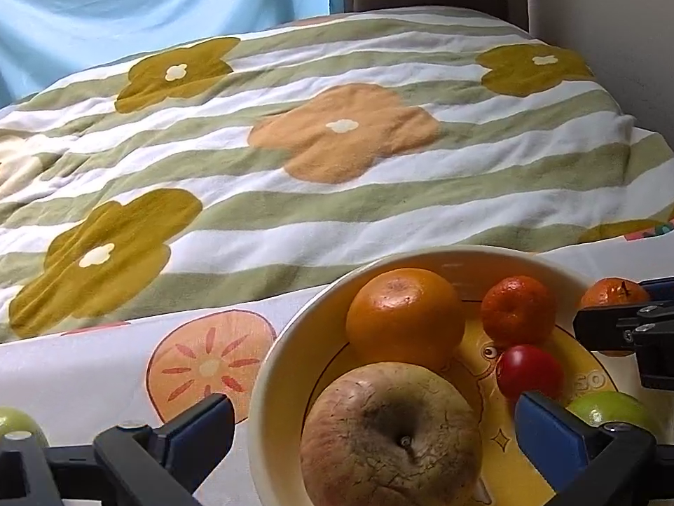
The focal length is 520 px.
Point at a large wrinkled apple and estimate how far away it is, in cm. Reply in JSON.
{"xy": [389, 439], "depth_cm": 18.4}
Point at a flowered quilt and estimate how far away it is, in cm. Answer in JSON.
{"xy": [221, 170], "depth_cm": 73.5}
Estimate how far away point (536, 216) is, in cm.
61.3
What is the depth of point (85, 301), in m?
0.573
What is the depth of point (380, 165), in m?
0.728
